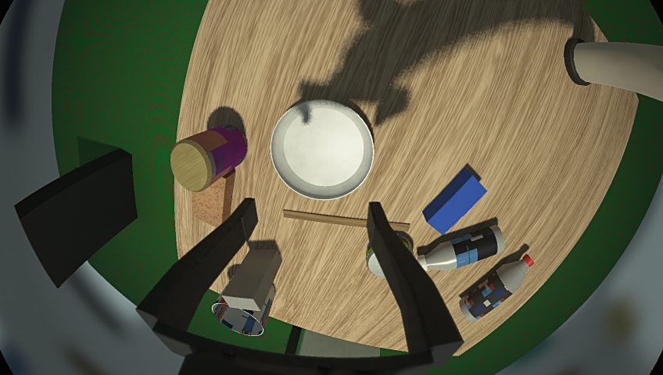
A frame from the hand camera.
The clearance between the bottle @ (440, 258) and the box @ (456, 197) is 3.0 centimeters.
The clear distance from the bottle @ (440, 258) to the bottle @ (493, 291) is 7.1 centimeters.
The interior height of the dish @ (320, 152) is 2.1 centimeters.
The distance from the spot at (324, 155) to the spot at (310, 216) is 11.2 centimeters.
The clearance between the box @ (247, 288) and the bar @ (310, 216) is 8.1 centimeters.
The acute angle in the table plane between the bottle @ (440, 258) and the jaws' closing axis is 22°.
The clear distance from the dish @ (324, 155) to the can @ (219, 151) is 5.1 centimeters.
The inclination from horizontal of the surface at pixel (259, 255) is 90°.
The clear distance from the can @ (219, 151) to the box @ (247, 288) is 17.8 centimeters.
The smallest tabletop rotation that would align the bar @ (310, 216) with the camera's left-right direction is 4°.
